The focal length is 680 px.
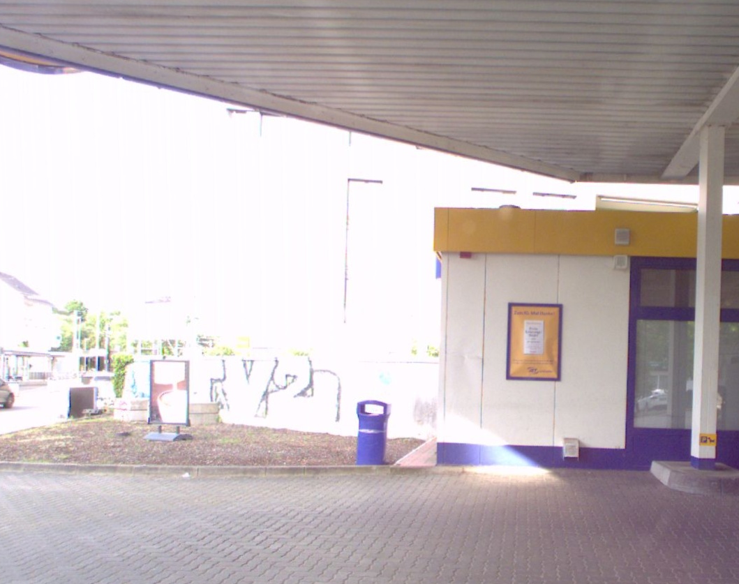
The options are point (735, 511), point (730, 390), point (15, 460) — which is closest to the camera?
point (735, 511)

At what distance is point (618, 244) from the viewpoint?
28.9 ft

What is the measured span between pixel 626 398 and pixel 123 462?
24.8 feet

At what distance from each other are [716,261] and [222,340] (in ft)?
114

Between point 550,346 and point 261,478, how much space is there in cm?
434

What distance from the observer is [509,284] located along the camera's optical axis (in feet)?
30.4

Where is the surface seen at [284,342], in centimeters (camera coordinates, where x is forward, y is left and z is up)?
(4049, 455, -294)

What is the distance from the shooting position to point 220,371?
1980 cm

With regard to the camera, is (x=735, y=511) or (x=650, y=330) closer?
(x=735, y=511)

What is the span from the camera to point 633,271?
8.92 metres

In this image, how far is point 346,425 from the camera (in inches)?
617

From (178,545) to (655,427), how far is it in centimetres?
613

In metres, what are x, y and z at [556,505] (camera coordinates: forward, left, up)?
(6.75, -1.99, -2.22)

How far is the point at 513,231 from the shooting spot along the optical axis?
9266 mm

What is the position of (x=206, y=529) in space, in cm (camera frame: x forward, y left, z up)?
(664, 152, -225)

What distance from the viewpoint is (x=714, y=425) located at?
302 inches

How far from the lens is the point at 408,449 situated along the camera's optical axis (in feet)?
39.6

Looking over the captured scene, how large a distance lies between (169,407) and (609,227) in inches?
356

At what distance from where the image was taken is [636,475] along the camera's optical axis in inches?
323

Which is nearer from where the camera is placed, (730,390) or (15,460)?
(730,390)

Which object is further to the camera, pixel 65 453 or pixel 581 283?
pixel 65 453

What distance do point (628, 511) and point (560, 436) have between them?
8.05 ft

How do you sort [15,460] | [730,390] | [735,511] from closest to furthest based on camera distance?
[735,511], [730,390], [15,460]
